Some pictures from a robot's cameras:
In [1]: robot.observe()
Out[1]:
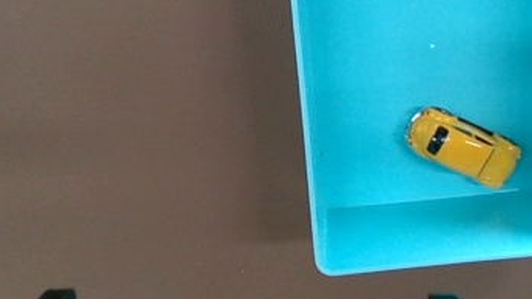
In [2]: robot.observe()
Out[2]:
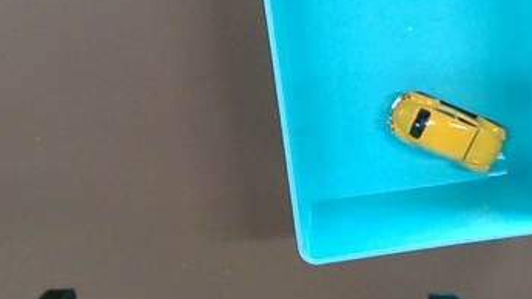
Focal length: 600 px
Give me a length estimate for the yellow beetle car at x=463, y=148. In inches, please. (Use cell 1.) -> 4.1 in
